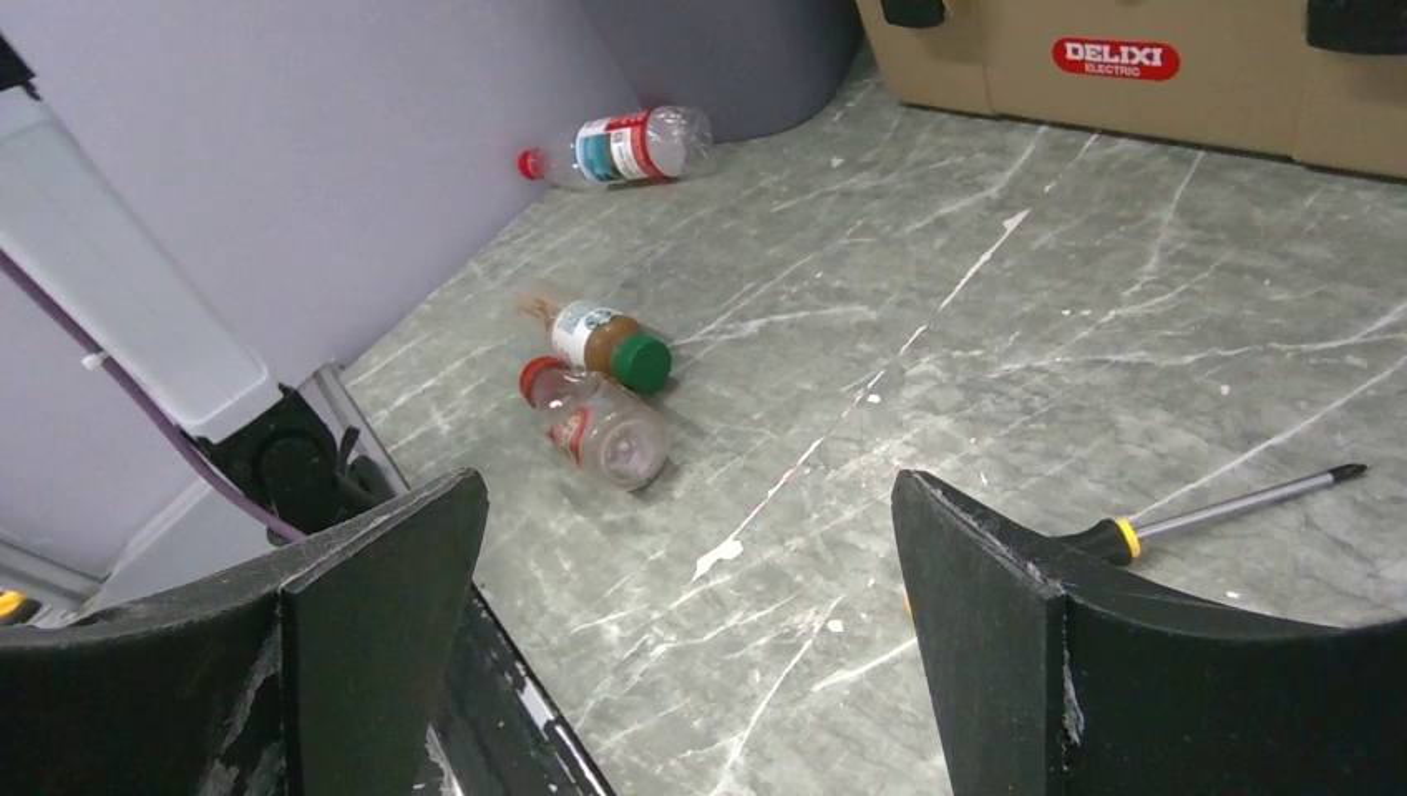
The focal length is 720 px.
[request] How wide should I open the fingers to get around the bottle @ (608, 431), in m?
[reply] 0.056 m
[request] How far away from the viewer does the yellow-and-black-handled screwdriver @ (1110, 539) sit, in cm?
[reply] 31.4 cm
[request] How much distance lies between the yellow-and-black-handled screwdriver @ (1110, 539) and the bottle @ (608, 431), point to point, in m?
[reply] 0.270 m
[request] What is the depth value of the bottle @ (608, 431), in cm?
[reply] 43.3 cm
